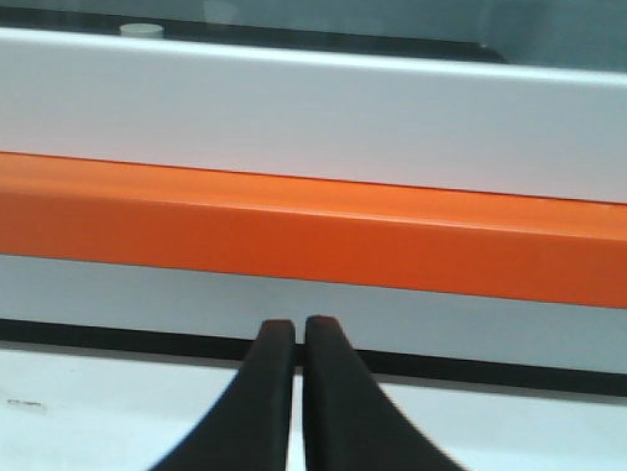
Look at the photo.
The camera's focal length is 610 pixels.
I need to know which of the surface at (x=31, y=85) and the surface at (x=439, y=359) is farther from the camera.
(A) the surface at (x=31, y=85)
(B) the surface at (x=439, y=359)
B

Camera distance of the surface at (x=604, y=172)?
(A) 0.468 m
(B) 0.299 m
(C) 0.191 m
C

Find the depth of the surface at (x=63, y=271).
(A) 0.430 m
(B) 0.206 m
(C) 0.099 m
B

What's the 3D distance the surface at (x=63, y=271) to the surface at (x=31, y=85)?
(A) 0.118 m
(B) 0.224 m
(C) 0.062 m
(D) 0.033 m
C

